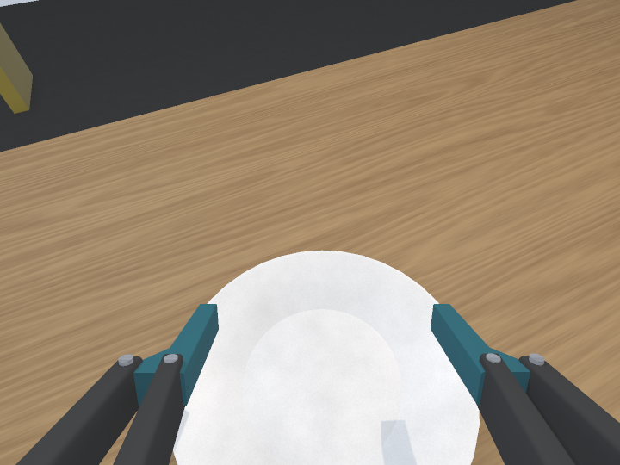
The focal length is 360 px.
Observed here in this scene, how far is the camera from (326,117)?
41.5 centimetres

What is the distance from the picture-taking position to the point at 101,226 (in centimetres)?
31.2

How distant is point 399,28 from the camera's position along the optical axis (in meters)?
2.411

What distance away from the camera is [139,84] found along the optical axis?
203.3 centimetres

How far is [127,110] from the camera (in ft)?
6.034

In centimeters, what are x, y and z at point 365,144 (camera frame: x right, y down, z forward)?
(5.8, -9.2, 37.5)

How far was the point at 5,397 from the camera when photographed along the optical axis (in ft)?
0.713

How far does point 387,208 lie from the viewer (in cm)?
31.0

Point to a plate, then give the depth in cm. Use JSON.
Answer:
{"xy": [326, 372], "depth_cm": 21.4}

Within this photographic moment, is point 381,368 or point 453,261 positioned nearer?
point 381,368

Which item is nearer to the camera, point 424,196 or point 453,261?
point 453,261

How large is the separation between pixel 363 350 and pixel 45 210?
310 mm

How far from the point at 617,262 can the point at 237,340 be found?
27.4 centimetres

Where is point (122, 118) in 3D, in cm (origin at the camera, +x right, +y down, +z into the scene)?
(-92.8, -56.5, 178.8)

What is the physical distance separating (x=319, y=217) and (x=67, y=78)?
249.7 centimetres

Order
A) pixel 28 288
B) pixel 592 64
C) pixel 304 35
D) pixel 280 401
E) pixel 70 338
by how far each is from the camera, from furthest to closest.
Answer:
pixel 304 35
pixel 592 64
pixel 28 288
pixel 70 338
pixel 280 401

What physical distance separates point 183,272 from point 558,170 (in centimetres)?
34.1

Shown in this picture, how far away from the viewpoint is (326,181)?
0.338m
